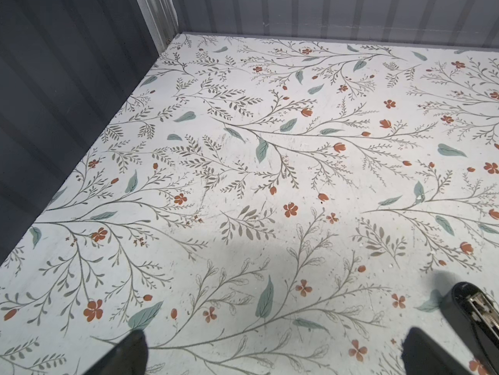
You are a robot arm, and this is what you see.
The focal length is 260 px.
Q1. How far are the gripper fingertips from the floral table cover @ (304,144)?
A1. ~10.6 in.

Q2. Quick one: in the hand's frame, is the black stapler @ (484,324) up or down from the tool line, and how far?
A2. Down by 3.2 in.

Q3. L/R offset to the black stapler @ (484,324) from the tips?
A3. Right by 6.3 in.

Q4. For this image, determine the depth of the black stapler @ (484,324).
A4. ~7.7 in.

